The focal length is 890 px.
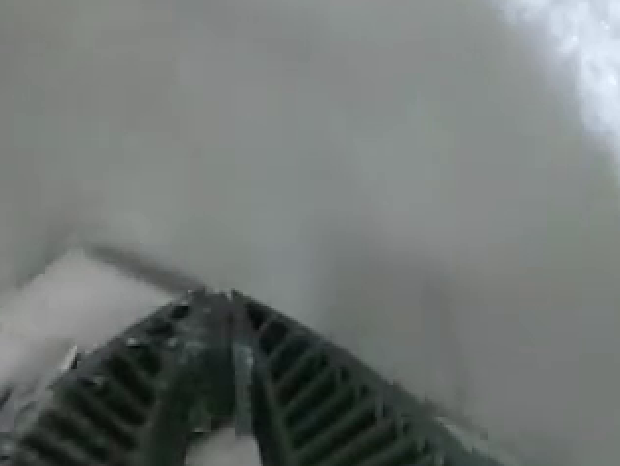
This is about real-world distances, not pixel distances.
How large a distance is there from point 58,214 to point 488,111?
0.245 ft

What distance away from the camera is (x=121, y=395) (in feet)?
0.34

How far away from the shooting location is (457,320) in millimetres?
159

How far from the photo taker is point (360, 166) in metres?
0.15

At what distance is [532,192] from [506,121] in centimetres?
1.3

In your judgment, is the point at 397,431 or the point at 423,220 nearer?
the point at 397,431

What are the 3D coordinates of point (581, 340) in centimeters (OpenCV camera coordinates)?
(4.9, 1.9, 16.3)

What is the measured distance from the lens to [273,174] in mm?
151

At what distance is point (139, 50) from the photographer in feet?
0.47

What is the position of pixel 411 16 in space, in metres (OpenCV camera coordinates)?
(0.016, -0.035, 0.143)

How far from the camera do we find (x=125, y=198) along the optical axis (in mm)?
151

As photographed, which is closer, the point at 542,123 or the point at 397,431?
the point at 397,431

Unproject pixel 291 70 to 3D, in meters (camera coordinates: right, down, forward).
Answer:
(-0.003, -0.027, 0.145)

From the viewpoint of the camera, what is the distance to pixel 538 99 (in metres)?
0.15

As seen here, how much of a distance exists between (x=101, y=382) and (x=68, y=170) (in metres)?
0.06

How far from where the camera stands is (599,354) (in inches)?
6.47

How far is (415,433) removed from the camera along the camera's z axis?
0.325ft

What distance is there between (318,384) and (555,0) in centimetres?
7.8

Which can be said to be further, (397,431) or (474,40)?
(474,40)

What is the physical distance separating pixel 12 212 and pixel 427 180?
71mm

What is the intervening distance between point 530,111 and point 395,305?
40 mm
